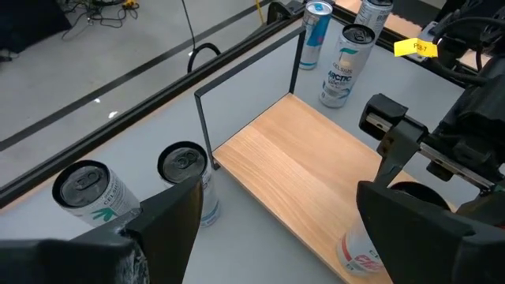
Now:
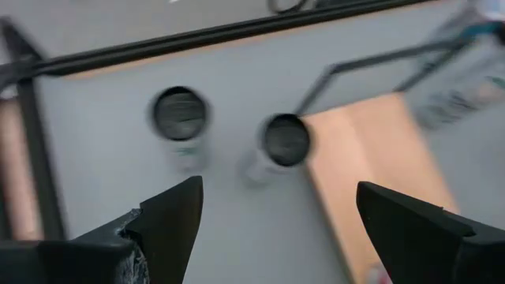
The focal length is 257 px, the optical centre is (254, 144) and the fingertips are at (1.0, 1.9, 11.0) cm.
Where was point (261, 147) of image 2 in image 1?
[162, 177]
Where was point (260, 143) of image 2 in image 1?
[161, 175]
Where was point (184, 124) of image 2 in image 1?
[89, 189]
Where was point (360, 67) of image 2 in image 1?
[222, 82]
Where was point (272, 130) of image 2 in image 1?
[165, 160]
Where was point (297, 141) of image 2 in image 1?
[195, 158]
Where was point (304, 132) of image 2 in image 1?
[199, 149]
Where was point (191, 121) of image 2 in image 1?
[95, 184]
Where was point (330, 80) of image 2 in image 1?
[202, 103]
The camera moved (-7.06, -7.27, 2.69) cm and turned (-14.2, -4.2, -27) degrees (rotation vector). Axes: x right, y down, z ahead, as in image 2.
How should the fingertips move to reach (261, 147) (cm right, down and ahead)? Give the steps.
Same point in image 1: (162, 177)
Lens distortion: small
Without the rotation = (162, 177) rotated by (14.2, 4.2, 27) degrees = (191, 74)
Shift in y = 74 − 147 = -73 px
Pixels from centre = 74 − 144 = -70 px
Depth = (focal length × move down − pixels from centre × move ahead) / shift = (257 × (-7.27) − (-70) × 2.69) / (-73) = (-1868.39 − (-188.3)) / (-73) = -1680.09 / (-73) = 23.0 cm
Right of the camera = (x − centre x) × depth / focal length = (261 − 254) × 23.0 / 257 = 0.6 cm
Down from the camera = (y − centre y) × depth / focal length = (147 − 144) × 23.0 / 257 = 0.3 cm
Offset = (right, down, depth) − fingertips = (0.6, 0.3, 23.0) − (1.0, 1.9, 11.0) = (-0.4, -1.6, 12.0) cm
If I closed now, would that point be between the fingertips? no
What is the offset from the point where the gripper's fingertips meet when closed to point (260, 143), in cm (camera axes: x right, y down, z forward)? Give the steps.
Same point in image 1: (161, 175)
Lens distortion: small
Without the rotation = (161, 175) rotated by (14.2, 4.2, 27) degrees = (190, 72)
Shift in y = 72 − 143 = -71 px
Pixels from centre = 72 − 144 = -72 px
Depth = (focal length × move down − pixels from centre × move ahead) / shift = (257 × (-7.27) − (-72) × 2.69) / (-71) = (-1868.39 − (-193.68)) / (-71) = -1674.71 / (-71) = 23.6 cm
Right of the camera = (x − centre x) × depth / focal length = (260 − 254) × 23.6 / 257 = 0.6 cm
Down from the camera = (y − centre y) × depth / focal length = (143 − 144) × 23.6 / 257 = -0.1 cm
Offset = (right, down, depth) − fingertips = (0.6, -0.1, 23.6) − (1.0, 1.9, 11.0) = (-0.4, -2.0, 12.6) cm
If I closed now, would that point be between the fingertips? no
